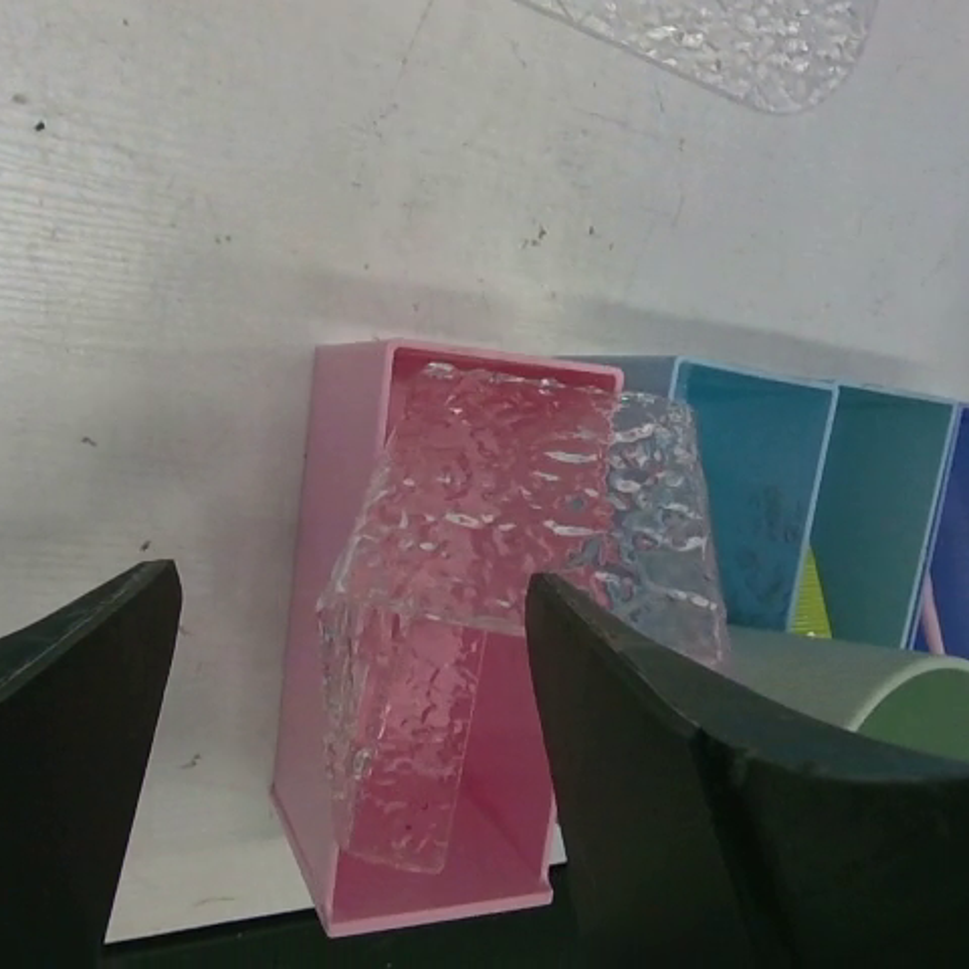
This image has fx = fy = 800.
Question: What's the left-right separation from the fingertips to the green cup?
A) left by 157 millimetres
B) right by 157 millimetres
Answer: B

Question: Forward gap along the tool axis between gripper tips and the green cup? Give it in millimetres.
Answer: 12 millimetres

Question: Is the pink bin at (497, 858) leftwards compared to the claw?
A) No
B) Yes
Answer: A

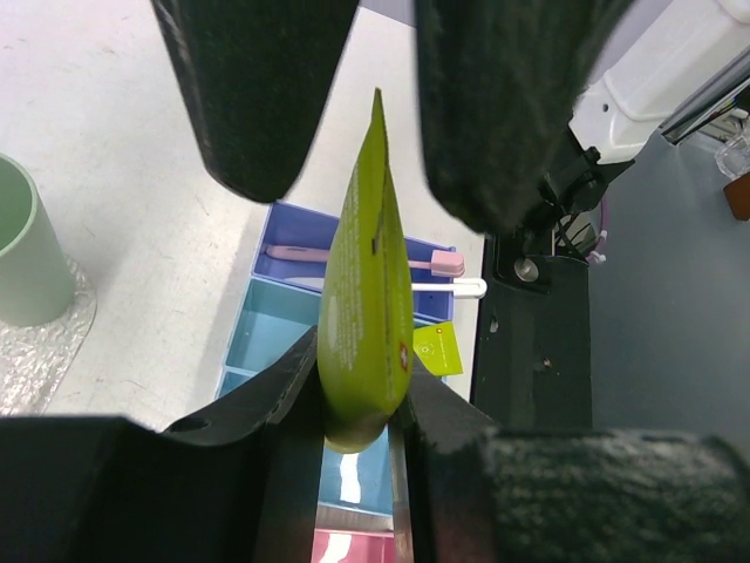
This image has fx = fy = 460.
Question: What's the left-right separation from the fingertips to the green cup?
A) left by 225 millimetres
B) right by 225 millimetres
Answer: A

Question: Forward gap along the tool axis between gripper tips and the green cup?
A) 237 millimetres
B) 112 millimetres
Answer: B

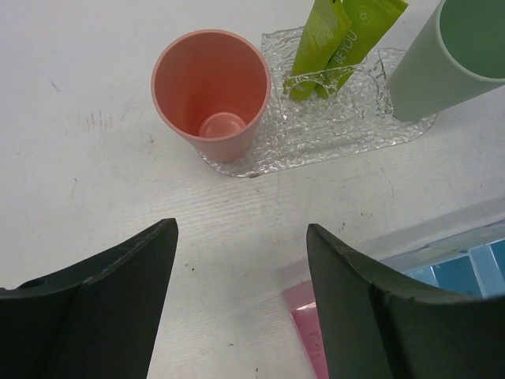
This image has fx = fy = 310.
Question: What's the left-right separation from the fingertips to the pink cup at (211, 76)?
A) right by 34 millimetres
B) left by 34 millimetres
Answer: B

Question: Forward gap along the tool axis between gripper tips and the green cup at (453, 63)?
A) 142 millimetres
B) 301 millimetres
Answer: A

